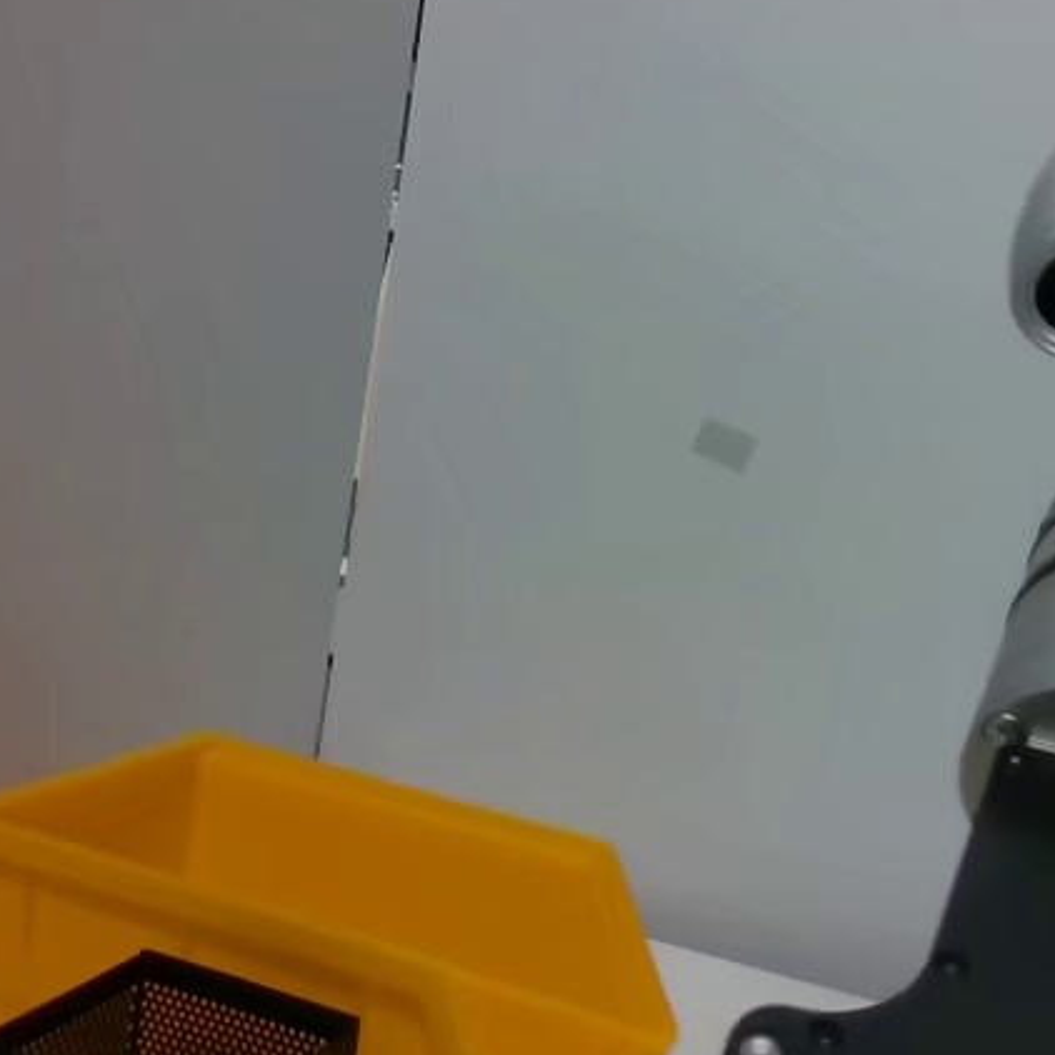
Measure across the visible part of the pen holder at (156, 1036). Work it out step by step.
Physical size ≈ 8.5 cm
Edges: (21, 1016), (353, 1016)
Size in the image = 353 − 21 = 332 px
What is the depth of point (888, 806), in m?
0.793
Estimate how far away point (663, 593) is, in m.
0.806
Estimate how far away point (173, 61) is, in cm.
61.8
